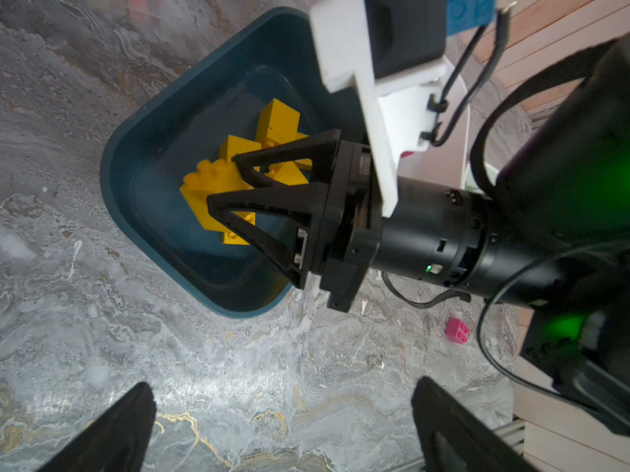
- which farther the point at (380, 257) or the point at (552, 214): The point at (380, 257).
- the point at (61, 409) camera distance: 176 mm.
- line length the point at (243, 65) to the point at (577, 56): 236 mm.
